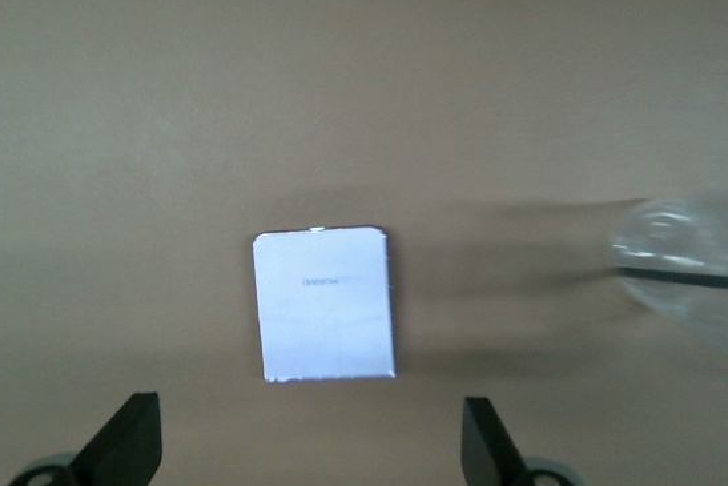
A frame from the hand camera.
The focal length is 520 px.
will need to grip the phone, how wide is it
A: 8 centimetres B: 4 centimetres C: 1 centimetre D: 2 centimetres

A: 8 centimetres

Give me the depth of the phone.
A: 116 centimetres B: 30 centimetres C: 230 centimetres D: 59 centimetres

B: 30 centimetres

